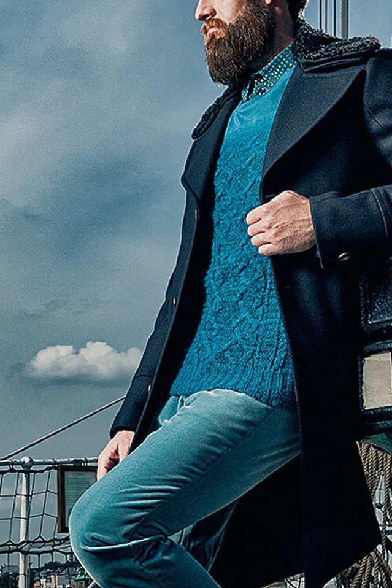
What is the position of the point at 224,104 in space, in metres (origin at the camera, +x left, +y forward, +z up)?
(-0.05, 2.04, 0.32)

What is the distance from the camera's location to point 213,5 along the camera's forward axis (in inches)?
78.1

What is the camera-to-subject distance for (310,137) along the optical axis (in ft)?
5.73

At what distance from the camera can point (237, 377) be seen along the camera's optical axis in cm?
172

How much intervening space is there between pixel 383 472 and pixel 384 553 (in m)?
0.74

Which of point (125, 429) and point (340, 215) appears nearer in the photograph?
point (340, 215)

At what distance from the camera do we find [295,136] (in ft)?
5.73

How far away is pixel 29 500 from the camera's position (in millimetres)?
6533

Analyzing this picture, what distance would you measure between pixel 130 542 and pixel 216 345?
35 centimetres

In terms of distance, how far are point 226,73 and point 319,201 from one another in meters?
0.45

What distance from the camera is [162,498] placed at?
5.24 feet

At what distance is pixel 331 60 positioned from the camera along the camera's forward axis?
179 cm

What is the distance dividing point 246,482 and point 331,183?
0.45 meters

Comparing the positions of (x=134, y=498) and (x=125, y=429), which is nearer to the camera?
(x=134, y=498)

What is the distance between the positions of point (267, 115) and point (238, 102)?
132 mm

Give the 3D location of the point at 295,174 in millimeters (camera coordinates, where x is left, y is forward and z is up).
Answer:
(-145, 1750, 175)

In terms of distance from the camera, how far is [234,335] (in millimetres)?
1777

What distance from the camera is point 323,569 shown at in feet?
5.48

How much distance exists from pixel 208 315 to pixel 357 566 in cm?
366

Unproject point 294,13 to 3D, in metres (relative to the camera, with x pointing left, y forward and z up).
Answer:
(-0.17, 2.02, 0.47)

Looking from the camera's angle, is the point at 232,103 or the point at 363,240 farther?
the point at 232,103
